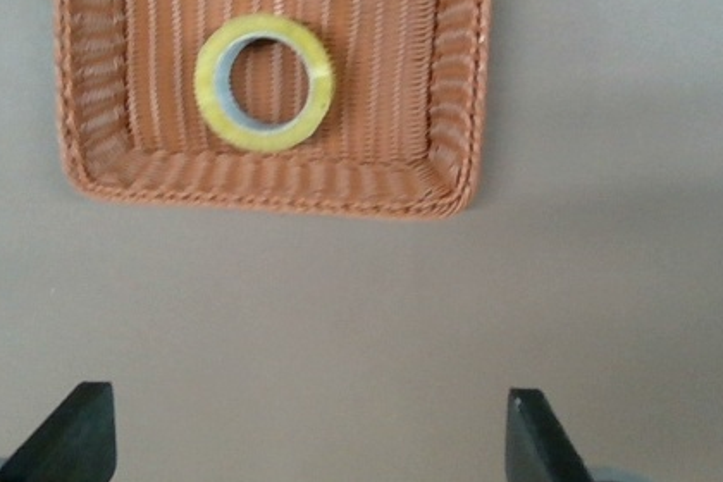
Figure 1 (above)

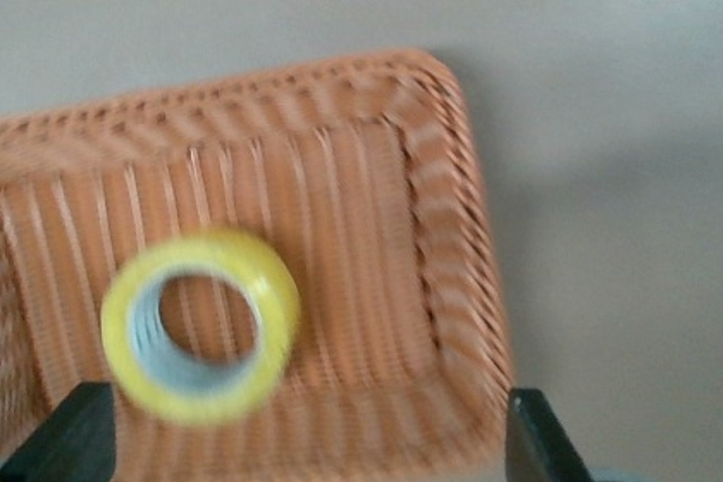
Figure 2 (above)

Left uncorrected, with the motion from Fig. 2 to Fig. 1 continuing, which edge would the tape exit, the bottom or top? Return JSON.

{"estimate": "top"}

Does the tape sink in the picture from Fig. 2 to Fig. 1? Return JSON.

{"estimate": "no"}

